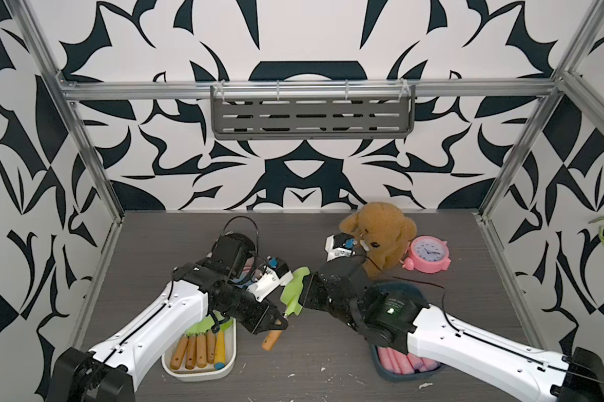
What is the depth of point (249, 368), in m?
0.91
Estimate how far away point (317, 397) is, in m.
0.87
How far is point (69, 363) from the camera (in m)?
0.46
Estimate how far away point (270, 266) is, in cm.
75.9
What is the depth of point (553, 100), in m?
0.96
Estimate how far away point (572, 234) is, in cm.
90.7
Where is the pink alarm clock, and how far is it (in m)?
(425, 254), 1.101 m
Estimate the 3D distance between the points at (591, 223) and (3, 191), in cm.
122.4
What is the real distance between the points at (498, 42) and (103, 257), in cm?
118.7
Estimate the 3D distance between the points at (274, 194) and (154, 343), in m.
0.79
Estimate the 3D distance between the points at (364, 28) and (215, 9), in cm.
32.3
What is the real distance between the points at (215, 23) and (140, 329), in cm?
68.9
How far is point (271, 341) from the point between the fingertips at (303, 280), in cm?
14.6
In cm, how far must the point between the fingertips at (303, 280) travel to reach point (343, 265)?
22.0
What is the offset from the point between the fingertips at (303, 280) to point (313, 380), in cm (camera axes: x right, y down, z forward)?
2.9, 23.8, 9.7
